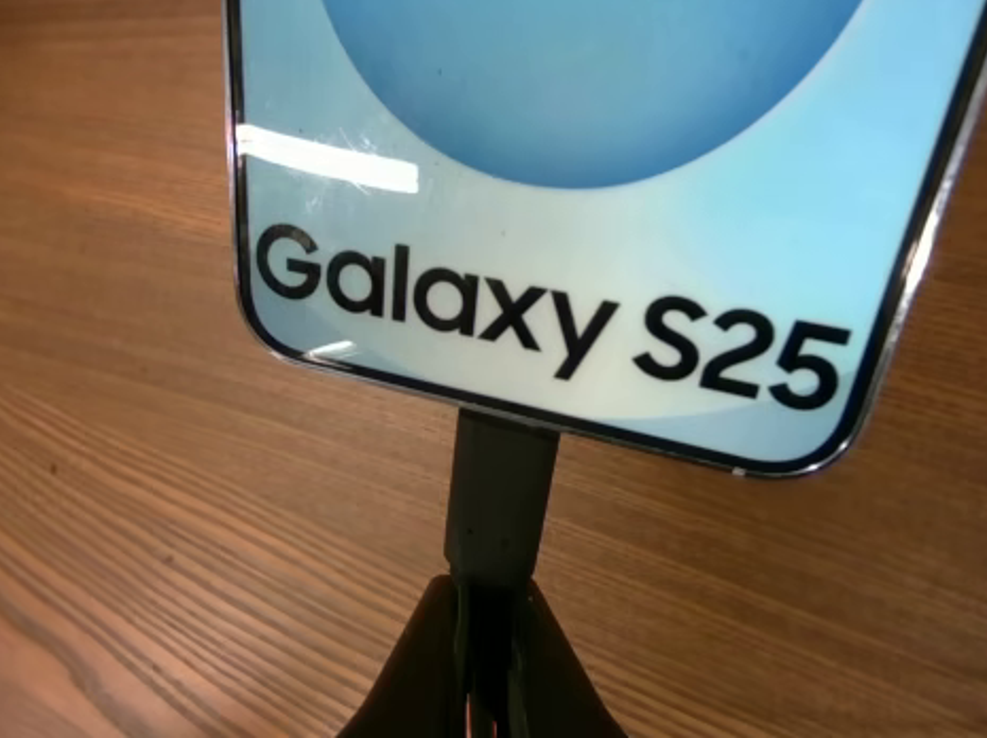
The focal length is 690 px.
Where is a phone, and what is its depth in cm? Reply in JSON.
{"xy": [593, 177], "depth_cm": 6.2}
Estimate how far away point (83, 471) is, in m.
0.389
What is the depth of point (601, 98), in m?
0.060
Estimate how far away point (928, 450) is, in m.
0.249
